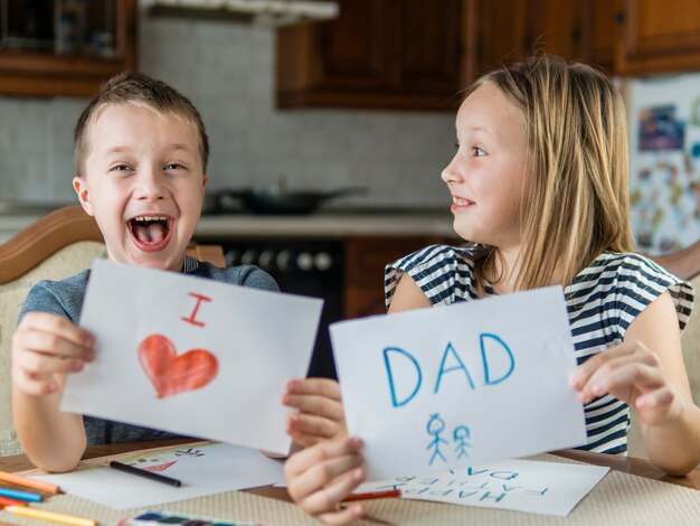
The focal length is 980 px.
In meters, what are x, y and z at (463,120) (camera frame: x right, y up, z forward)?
(0.16, 0.20, 1.37)

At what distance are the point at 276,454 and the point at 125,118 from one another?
1.55 feet

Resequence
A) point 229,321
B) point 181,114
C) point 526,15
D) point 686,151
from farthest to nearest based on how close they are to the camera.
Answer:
1. point 526,15
2. point 686,151
3. point 181,114
4. point 229,321

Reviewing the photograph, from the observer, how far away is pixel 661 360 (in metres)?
1.22

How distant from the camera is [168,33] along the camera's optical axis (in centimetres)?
395

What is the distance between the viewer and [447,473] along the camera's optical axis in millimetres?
1003

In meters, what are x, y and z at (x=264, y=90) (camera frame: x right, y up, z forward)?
(-0.36, 0.73, 4.14)

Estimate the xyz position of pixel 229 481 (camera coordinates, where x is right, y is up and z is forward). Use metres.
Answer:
(-0.12, -0.22, 0.97)

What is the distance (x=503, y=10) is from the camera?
3.81m

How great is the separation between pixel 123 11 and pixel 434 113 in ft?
5.03

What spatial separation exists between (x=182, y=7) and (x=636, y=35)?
5.43 ft

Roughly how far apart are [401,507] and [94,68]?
2840 millimetres

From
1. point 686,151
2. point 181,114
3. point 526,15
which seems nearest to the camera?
point 181,114

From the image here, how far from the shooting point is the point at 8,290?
1.51 m

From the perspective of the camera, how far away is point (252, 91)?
412 cm

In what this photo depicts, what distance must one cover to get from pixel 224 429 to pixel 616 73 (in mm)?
2637

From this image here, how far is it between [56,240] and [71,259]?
0.04 metres

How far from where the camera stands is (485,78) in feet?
4.65

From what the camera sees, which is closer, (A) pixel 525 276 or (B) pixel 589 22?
(A) pixel 525 276

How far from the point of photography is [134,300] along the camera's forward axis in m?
0.86

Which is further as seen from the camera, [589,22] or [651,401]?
[589,22]

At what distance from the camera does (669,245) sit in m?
3.05

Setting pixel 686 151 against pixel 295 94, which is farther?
pixel 295 94
